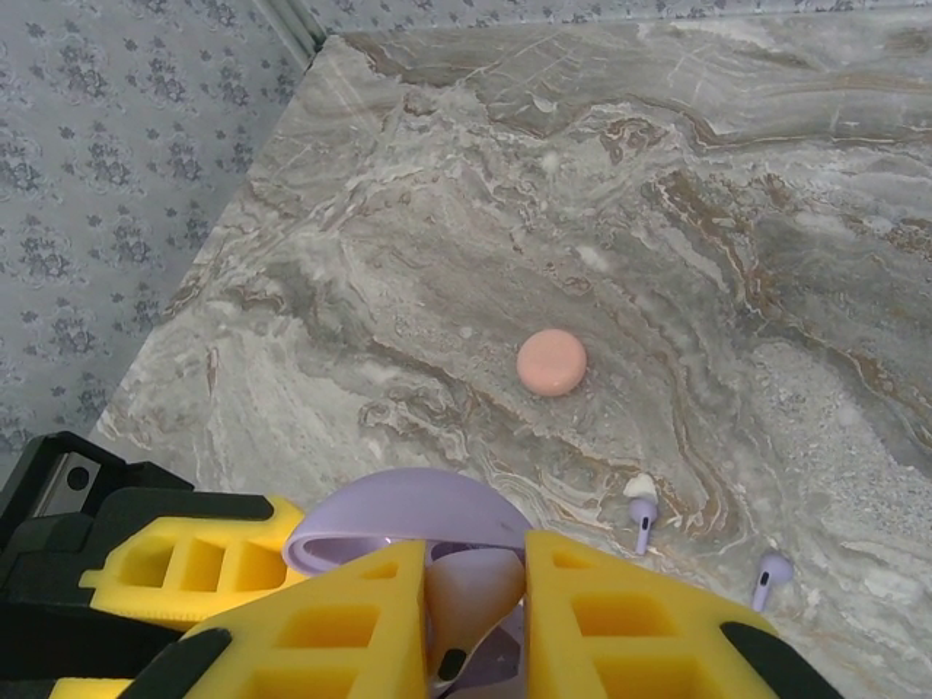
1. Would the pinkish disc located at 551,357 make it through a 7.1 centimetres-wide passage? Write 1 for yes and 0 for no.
1
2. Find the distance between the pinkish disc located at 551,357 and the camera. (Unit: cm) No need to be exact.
40
